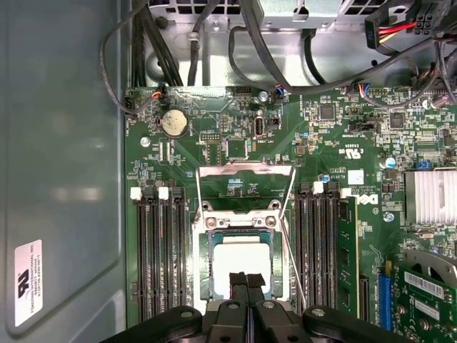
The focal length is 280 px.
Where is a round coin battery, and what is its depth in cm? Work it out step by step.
Location: (173, 123)
Edge pixels: (164, 112), (184, 133)
Span in pixels = sqrt((184 - 164)^2 + (133 - 112)^2) = 29 px
Real span: about 2.3 cm
Depth = focal length * real span / span in pixels = 280 * 2.3 / 29 = 22.2 cm
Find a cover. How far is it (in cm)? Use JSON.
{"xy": [247, 170], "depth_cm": 22.2}
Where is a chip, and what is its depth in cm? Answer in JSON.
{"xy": [241, 263], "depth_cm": 21.5}
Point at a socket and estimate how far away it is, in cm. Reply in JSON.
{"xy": [213, 266], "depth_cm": 21.5}
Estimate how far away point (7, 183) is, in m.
0.102
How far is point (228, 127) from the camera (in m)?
0.226
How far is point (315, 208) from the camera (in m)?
0.223
